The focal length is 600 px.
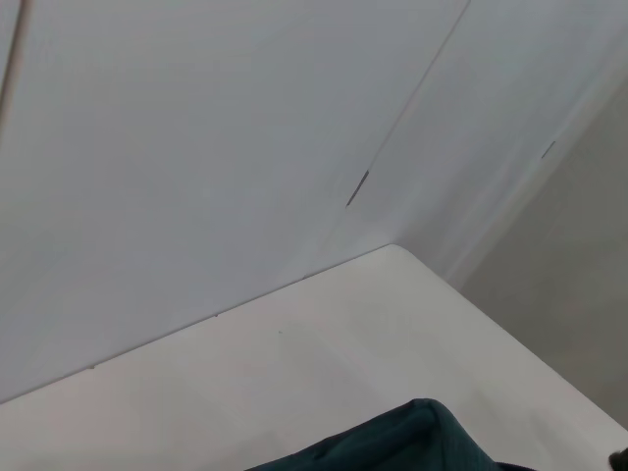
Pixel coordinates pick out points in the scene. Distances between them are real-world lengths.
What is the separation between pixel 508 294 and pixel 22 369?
5.205ft

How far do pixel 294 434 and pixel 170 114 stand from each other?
0.29m

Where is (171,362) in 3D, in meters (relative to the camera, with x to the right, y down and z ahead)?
(-0.111, 0.101, 0.488)

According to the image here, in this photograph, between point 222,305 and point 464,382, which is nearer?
point 222,305

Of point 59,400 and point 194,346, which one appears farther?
point 194,346

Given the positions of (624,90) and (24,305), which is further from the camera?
(624,90)

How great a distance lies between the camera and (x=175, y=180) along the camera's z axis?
1.212ft

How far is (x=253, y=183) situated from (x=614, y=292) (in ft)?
4.84

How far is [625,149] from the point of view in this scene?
1.53 meters

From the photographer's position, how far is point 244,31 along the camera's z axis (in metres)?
0.33

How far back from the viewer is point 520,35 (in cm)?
64.5

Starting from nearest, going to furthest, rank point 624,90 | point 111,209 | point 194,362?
point 111,209 < point 194,362 < point 624,90

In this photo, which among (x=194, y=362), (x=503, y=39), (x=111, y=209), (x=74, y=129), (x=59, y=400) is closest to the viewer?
(x=74, y=129)

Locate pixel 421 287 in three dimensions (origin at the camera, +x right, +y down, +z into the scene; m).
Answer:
(0.149, 0.065, 0.783)

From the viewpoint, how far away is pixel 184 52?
1.001 ft

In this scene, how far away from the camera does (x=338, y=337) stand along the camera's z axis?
618 millimetres

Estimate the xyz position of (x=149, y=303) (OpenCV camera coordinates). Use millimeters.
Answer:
(-119, 49, 450)

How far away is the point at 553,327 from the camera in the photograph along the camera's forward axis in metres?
1.73

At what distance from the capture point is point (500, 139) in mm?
892

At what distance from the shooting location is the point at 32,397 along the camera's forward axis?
0.41m

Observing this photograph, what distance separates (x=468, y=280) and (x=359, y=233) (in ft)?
3.93

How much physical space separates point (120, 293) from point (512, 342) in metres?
0.54

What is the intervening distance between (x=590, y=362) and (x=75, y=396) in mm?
1620
